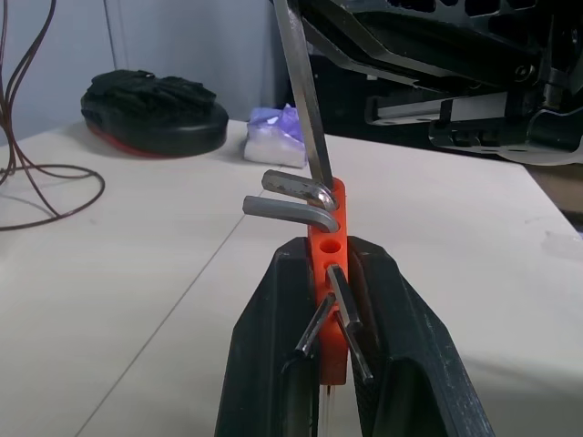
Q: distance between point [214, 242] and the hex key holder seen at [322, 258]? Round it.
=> 29 centimeters
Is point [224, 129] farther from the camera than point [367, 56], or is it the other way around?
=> Point [224, 129]
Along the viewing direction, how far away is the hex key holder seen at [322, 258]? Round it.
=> 8 centimeters
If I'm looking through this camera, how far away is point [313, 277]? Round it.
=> 7 centimeters
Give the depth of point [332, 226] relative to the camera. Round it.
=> 8 centimeters
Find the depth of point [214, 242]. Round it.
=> 35 centimeters
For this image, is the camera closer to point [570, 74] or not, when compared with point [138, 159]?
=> Yes
